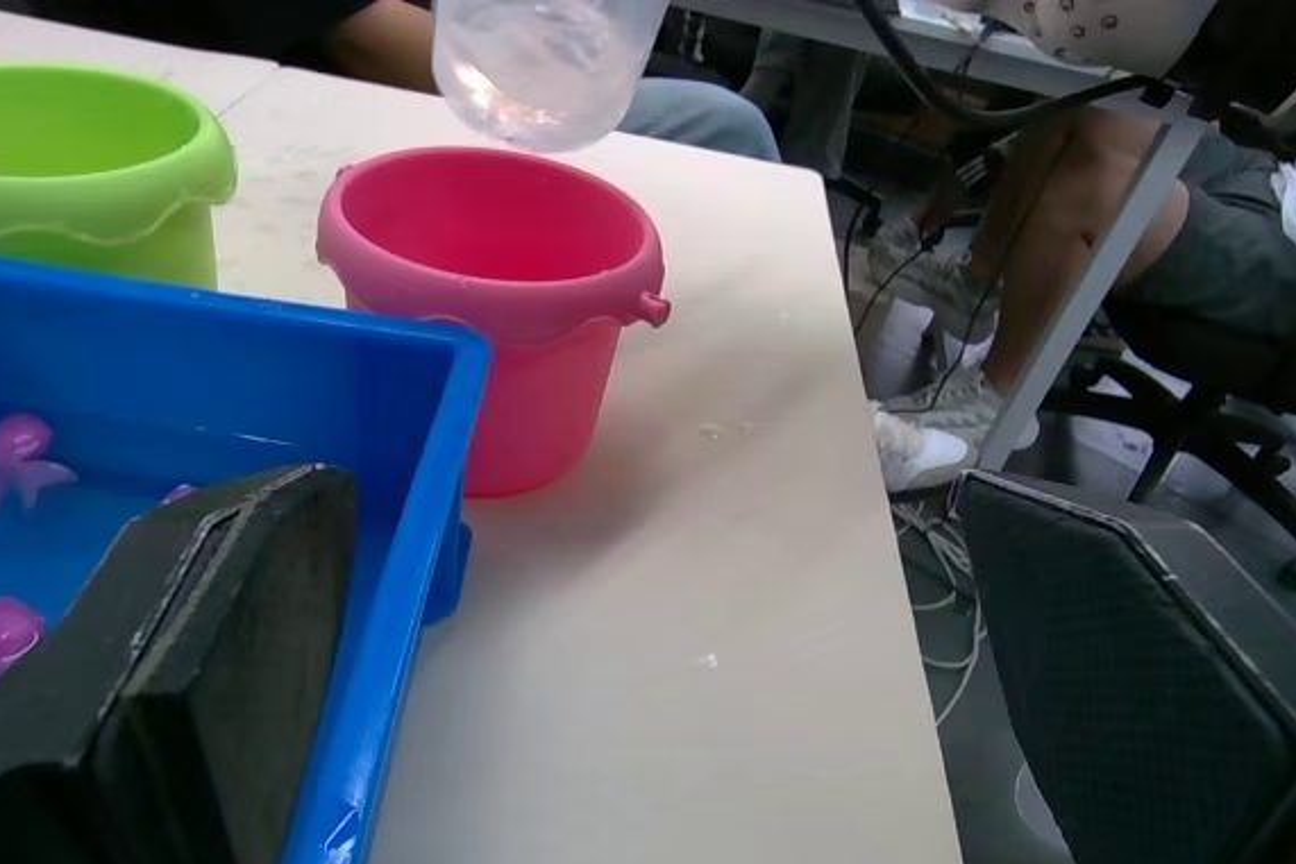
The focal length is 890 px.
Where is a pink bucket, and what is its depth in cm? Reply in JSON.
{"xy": [514, 248], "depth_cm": 36.0}
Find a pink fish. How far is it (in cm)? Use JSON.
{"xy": [14, 447], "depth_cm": 27.9}
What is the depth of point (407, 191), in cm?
33.6
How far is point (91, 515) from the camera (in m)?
0.285
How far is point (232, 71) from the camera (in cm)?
63.2
